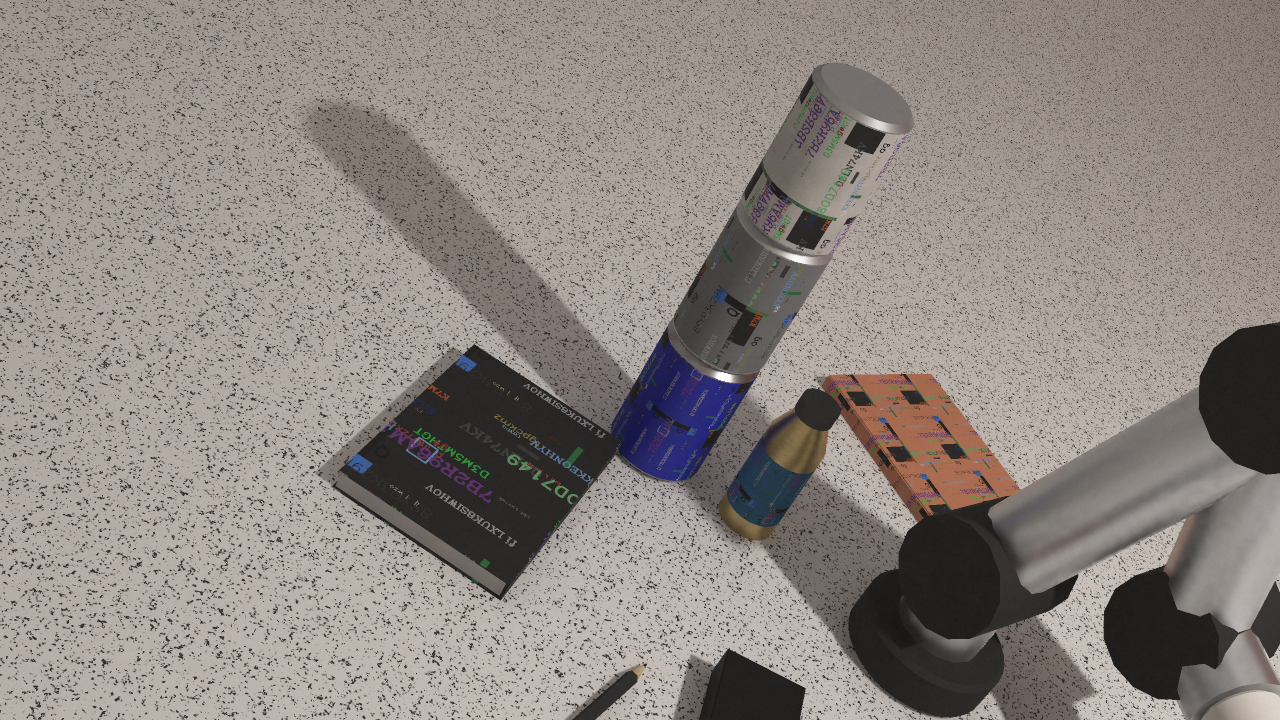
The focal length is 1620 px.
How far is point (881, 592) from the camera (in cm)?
115.1
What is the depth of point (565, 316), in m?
1.304
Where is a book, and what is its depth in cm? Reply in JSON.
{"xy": [920, 441], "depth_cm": 136.4}
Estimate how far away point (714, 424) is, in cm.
116.6
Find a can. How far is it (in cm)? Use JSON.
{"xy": [744, 298], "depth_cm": 109.5}
